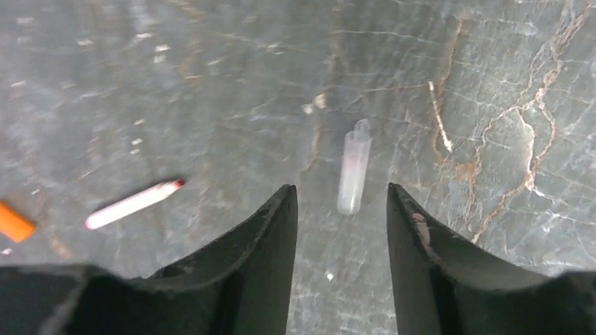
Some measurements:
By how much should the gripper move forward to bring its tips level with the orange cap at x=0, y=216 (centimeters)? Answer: 5.1
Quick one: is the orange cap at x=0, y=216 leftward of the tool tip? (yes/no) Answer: yes
